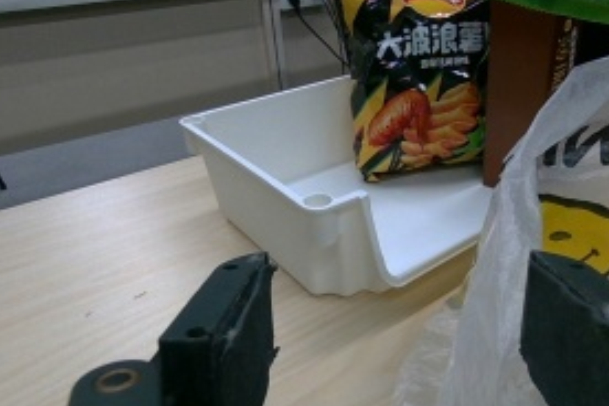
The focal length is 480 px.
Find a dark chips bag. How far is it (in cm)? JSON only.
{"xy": [415, 25], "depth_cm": 37.3}
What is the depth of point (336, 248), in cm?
28.0
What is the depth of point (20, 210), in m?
0.422
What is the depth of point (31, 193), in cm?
176.8
